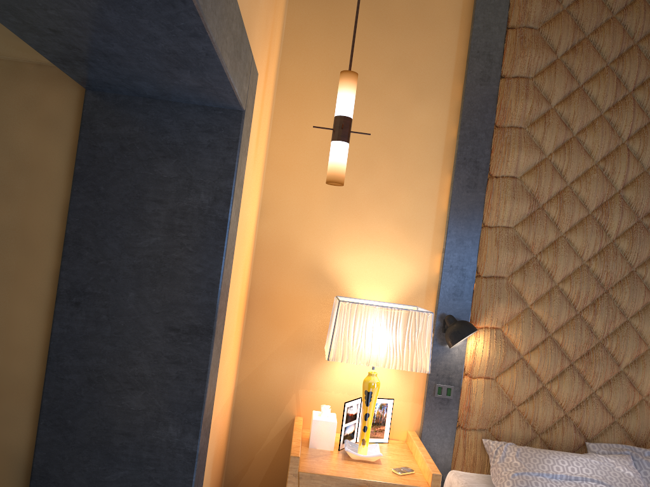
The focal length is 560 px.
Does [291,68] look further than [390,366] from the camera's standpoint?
Yes

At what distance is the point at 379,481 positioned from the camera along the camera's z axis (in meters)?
2.60

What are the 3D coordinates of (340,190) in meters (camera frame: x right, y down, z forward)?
(0.09, -0.38, 3.31)

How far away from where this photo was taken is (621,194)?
3280 mm

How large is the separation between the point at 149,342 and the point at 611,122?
284 centimetres

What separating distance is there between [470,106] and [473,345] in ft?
4.56

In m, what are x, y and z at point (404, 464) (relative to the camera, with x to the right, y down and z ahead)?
(0.41, 1.07, 2.88)

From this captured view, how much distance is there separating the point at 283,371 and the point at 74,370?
4.74ft

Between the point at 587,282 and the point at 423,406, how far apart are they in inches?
46.7

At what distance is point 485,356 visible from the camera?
3207 mm

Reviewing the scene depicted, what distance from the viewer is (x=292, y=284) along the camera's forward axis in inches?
130

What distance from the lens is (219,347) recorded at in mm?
2193

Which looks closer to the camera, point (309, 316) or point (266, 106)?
point (266, 106)

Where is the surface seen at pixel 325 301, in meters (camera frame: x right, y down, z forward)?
(0.01, 0.27, 3.30)

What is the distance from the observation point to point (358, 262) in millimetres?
3308

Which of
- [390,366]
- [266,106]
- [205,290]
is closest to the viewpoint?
[205,290]

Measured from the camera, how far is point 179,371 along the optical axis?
2041 millimetres

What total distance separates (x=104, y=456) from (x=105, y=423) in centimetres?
12

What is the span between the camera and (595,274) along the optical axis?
10.7 feet

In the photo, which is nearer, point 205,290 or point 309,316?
point 205,290

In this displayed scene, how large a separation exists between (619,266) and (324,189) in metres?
1.76

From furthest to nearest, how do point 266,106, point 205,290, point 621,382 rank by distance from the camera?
point 621,382 > point 266,106 > point 205,290

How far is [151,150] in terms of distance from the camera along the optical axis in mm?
2055
